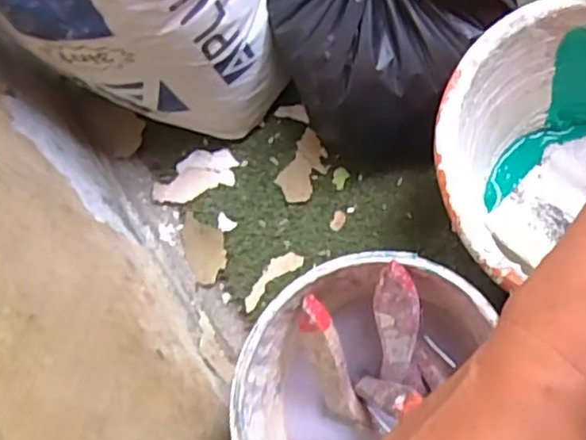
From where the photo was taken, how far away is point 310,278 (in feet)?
1.306

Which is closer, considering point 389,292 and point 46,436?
point 46,436

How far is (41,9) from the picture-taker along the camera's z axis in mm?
421

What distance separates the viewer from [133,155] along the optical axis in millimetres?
637

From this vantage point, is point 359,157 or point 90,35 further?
point 359,157

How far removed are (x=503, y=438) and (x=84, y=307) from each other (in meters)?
0.266

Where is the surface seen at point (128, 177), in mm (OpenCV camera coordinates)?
(-150, -42, 636)

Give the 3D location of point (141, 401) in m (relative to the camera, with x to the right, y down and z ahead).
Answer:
(-0.083, 0.103, 0.398)

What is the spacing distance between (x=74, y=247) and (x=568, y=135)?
411 millimetres

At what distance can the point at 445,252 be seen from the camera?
55.3cm

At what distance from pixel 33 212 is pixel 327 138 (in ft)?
0.792

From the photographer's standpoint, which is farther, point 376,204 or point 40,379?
point 376,204

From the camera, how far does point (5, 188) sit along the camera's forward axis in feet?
1.348

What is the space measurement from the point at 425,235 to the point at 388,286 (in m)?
0.185

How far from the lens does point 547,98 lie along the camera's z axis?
0.511 meters

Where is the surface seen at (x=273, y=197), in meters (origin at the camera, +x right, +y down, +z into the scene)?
(-0.015, -0.021, 0.592)

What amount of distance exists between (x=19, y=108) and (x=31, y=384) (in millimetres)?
282

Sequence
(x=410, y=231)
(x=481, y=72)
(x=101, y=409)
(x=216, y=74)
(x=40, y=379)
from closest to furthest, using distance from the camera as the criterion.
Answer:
(x=40, y=379) → (x=101, y=409) → (x=481, y=72) → (x=216, y=74) → (x=410, y=231)

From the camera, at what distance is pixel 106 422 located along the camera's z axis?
0.346 metres

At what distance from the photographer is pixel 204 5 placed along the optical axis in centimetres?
44.7

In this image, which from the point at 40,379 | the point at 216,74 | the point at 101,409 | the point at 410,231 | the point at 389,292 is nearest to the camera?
the point at 40,379

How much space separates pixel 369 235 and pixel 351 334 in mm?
120

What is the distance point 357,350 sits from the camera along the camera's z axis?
1.526ft
